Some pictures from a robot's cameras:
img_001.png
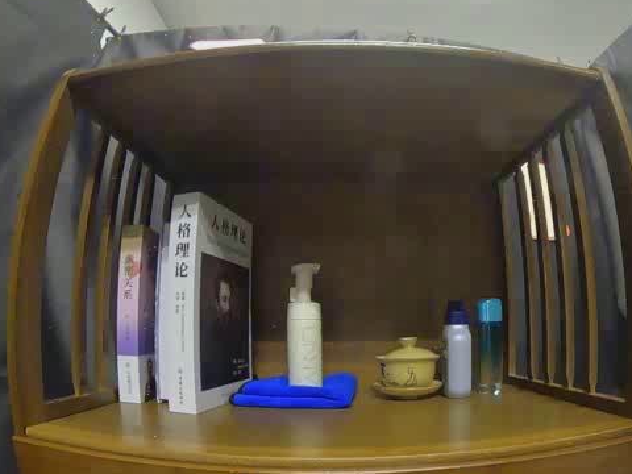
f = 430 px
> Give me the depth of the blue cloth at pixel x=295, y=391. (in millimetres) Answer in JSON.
{"value_mm": 460}
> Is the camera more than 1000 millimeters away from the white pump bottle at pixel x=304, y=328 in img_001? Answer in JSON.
{"value": false}
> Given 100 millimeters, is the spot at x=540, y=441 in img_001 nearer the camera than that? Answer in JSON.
{"value": false}
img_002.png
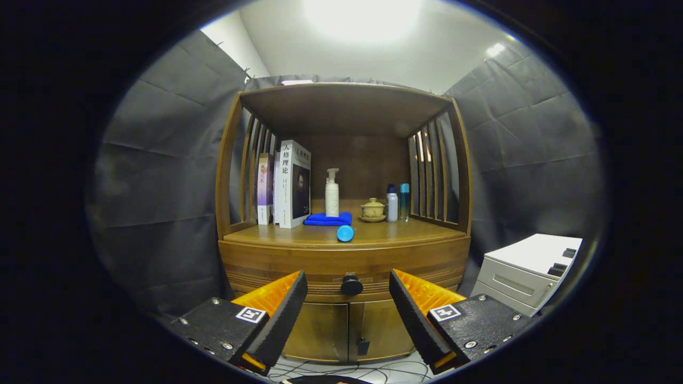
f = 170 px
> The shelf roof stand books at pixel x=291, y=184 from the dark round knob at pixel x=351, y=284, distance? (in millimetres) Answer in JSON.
{"value_mm": 326}
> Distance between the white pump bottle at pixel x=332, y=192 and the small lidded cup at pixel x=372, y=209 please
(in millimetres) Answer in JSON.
{"value_mm": 144}
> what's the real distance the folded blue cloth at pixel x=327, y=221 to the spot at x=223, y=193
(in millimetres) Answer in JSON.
{"value_mm": 299}
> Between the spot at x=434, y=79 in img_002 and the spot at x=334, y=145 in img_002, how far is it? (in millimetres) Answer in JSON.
{"value_mm": 1661}
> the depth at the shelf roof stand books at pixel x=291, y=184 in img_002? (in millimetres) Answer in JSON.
{"value_mm": 451}
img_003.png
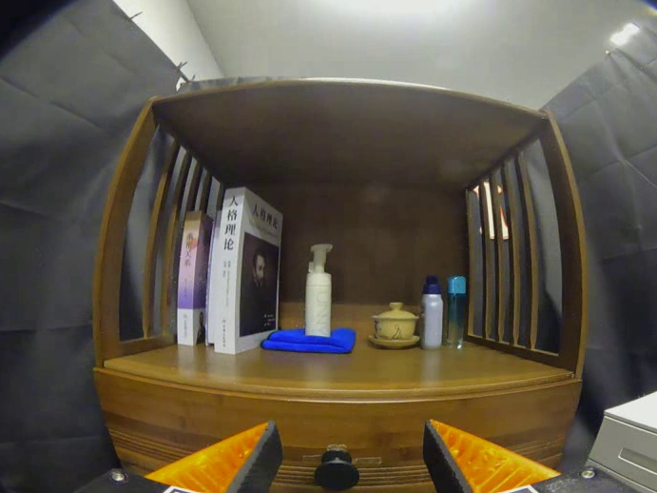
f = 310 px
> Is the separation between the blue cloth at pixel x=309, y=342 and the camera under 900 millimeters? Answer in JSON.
{"value": true}
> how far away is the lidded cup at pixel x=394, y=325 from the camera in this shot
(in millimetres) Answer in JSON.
{"value_mm": 489}
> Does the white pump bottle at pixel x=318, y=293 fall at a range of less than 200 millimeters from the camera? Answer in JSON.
{"value": false}
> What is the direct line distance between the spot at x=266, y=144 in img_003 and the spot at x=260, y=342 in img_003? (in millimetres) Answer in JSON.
{"value_mm": 378}
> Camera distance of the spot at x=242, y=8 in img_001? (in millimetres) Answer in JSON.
{"value_mm": 2097}
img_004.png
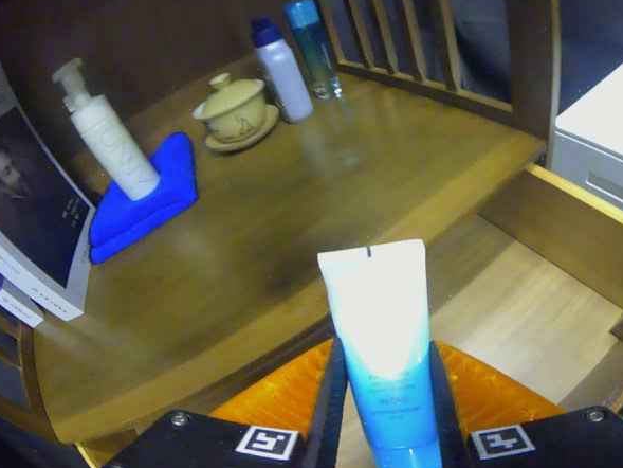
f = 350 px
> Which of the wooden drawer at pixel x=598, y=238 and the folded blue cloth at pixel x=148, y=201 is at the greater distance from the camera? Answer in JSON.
{"value": "folded blue cloth"}
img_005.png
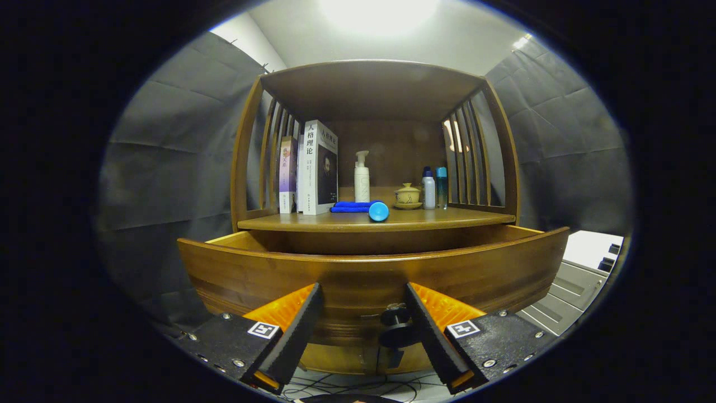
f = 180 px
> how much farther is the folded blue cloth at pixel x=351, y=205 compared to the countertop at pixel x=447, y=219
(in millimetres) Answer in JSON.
{"value_mm": 184}
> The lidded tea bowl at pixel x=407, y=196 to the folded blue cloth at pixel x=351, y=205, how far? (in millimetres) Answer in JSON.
{"value_mm": 162}
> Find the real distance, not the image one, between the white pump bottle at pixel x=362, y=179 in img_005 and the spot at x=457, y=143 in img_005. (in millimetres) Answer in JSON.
{"value_mm": 343}
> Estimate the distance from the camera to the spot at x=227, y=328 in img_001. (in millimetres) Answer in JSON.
{"value_mm": 512}
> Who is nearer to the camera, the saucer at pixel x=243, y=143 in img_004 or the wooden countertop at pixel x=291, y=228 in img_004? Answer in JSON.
{"value": "wooden countertop"}
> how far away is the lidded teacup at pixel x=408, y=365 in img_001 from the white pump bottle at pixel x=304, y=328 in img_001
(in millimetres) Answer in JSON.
{"value_mm": 142}
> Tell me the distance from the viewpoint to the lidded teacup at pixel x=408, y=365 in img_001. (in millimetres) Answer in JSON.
{"value_mm": 499}
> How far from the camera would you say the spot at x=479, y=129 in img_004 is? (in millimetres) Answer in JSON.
{"value_mm": 253}
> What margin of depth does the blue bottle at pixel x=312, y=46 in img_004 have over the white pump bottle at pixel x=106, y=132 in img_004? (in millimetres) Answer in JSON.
{"value_mm": 45}
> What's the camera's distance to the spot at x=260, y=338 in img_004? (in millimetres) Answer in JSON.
{"value_mm": 192}
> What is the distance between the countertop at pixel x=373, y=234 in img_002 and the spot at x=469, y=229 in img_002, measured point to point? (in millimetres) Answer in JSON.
{"value_mm": 225}
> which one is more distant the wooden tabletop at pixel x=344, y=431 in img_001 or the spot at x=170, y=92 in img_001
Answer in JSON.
{"value": "spot at x=170, y=92 in img_001"}
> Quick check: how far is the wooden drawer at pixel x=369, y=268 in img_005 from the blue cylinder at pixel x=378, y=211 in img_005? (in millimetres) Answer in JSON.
{"value_mm": 155}
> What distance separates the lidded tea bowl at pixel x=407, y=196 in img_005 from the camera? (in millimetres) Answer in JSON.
{"value_mm": 510}
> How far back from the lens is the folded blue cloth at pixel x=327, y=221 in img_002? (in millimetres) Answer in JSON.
{"value_mm": 506}
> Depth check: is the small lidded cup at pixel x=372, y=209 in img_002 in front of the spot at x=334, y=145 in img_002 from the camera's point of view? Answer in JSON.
{"value": true}
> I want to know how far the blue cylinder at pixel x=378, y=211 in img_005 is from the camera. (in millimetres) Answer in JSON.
{"value_mm": 286}
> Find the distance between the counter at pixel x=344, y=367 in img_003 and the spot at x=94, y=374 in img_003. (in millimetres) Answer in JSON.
{"value_mm": 302}
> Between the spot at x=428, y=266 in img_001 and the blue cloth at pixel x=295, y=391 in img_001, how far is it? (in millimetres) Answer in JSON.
{"value_mm": 330}
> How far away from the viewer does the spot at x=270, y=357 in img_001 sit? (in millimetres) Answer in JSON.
{"value_mm": 638}
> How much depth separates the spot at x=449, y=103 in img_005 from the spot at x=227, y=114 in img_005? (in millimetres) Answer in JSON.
{"value_mm": 333}
